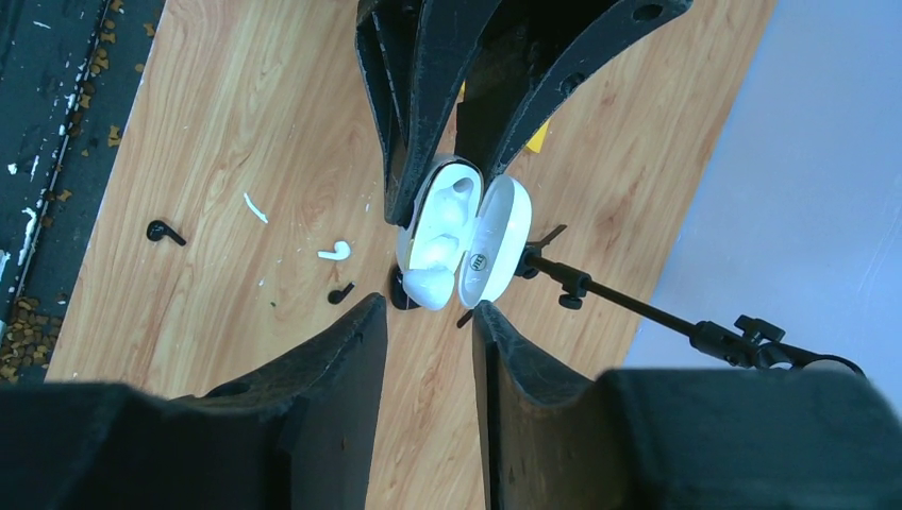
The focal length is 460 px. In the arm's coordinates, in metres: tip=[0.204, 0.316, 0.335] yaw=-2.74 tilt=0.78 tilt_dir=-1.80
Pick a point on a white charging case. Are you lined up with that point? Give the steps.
White charging case: pixel (471, 223)
Going straight down, the gripper lands at: (415, 298)
Gap right in the image ≈ 0.031 m
Gap up in the image ≈ 0.019 m
Image right, in the arm's axes = (cos(yaw), sin(yaw)) = (cos(-2.74), sin(-2.74)) = (-0.920, -0.391)
Image up, in the arm's axes = (-sin(yaw), cos(yaw)) = (0.391, -0.920)
Move = gap right · image right + gap up · image up = 0.031 · (-0.920, -0.391) + 0.019 · (0.391, -0.920) = (-0.021, -0.030) m
Goal = tip + move = (0.204, 0.316) + (-0.021, -0.030) = (0.183, 0.286) m
Length of the move = √((-0.021)² + (-0.030)²) = 0.037 m
Lined up (within 0.02 m)? 0.037 ≥ 0.02, so no
